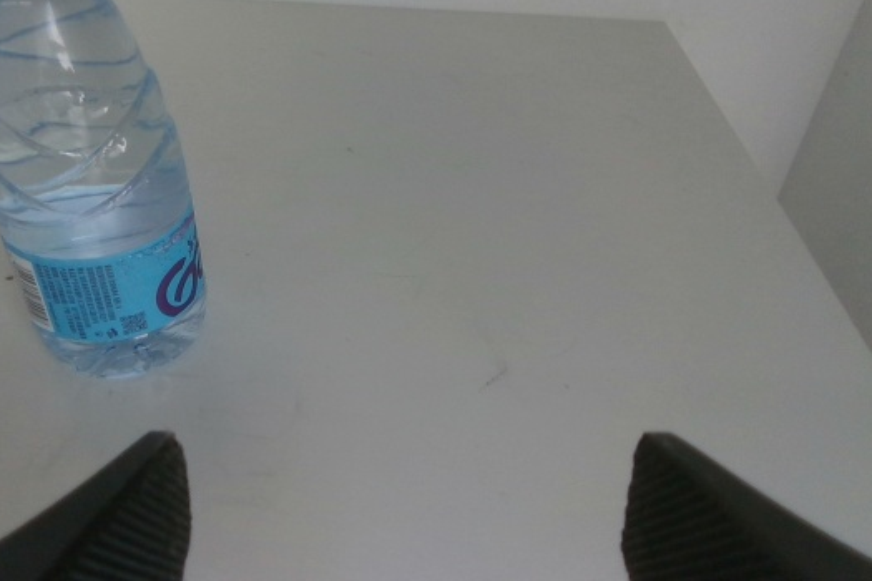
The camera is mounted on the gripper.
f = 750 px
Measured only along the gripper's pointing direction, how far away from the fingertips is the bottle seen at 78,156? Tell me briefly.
4.8 inches from the fingertips.

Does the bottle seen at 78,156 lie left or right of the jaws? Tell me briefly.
Pretty sure it's left.

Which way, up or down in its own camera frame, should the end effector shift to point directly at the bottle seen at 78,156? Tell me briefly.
Up, in the camera frame.

